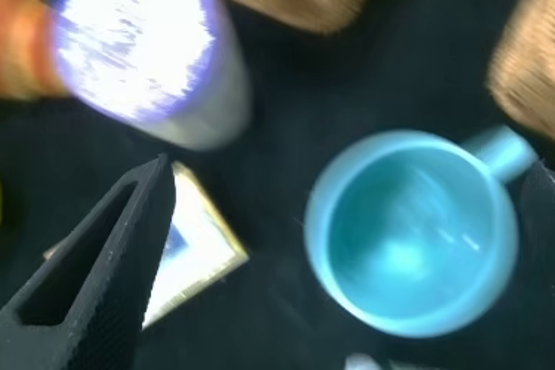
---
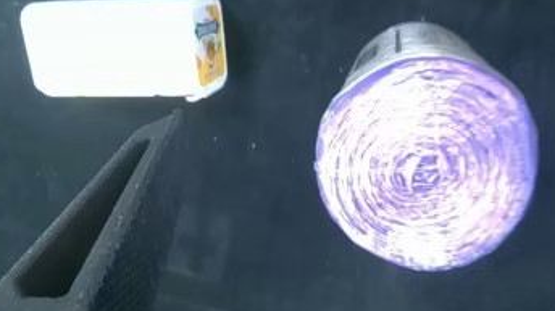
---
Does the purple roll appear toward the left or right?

Right

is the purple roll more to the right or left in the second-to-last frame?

Left

